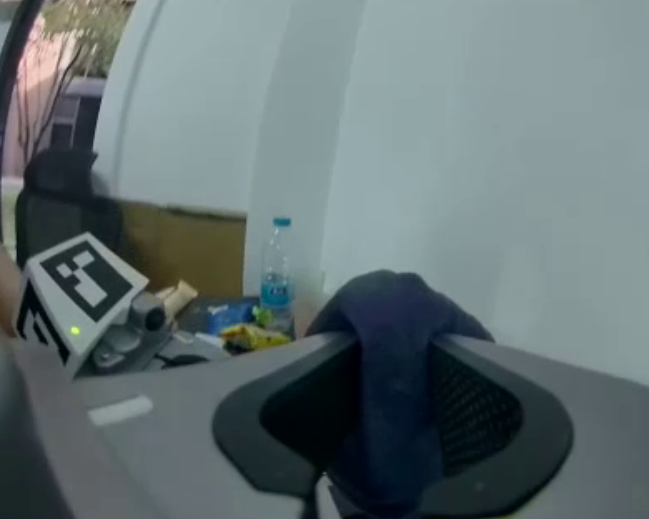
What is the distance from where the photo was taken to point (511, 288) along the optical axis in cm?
17.3

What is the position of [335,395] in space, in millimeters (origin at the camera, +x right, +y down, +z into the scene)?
(2, 53, 97)

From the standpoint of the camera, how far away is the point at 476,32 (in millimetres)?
180

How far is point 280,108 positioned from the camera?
1.859ft

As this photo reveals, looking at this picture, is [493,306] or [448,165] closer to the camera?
[493,306]

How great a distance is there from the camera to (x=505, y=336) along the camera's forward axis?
0.587 feet

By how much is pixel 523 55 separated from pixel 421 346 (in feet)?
0.863

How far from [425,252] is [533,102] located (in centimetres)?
20.3

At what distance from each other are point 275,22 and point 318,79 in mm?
492

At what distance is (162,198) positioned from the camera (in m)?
0.850

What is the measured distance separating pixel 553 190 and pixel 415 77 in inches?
11.33

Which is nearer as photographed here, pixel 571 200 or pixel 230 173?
pixel 571 200

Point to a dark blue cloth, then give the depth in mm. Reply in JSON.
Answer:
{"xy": [390, 390], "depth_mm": 103}

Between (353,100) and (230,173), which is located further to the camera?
(230,173)

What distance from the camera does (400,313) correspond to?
103mm

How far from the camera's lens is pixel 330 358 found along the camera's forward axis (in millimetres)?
91

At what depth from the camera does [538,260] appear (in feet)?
0.488

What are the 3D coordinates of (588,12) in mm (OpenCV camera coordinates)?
(194, -191, 64)
